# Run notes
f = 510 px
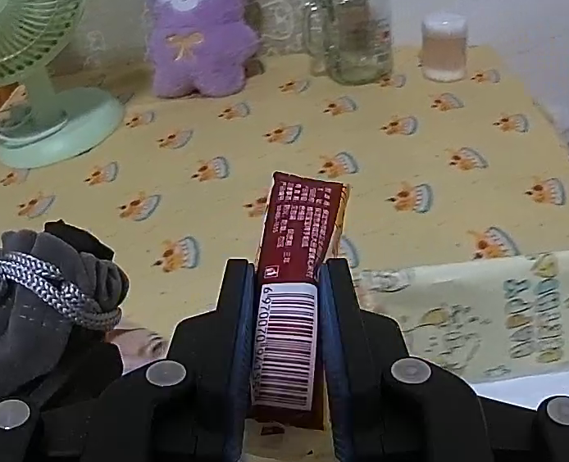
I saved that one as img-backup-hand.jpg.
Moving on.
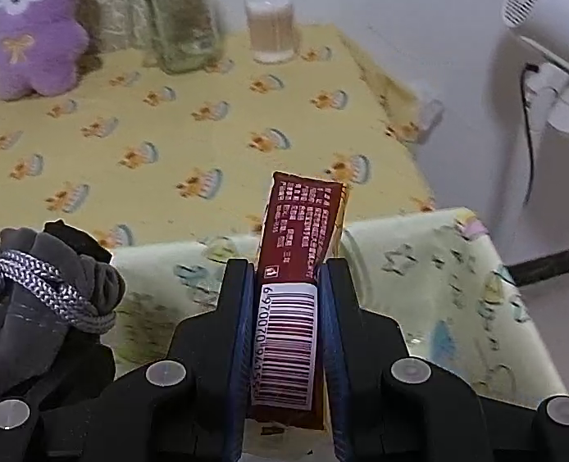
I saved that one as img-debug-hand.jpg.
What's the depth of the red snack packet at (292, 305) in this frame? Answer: 0.116 m.
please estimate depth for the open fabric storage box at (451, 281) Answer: 0.209 m.
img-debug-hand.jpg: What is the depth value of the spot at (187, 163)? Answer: 0.419 m.
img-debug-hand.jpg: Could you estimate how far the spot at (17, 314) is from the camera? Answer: 0.112 m.
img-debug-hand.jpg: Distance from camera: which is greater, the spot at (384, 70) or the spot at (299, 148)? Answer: The spot at (384, 70).
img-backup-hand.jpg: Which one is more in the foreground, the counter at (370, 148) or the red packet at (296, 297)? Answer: The red packet.
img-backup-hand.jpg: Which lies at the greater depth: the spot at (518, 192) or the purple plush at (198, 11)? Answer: The purple plush at (198, 11).
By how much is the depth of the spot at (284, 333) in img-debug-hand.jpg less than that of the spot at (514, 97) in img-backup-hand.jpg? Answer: 0.398 m.
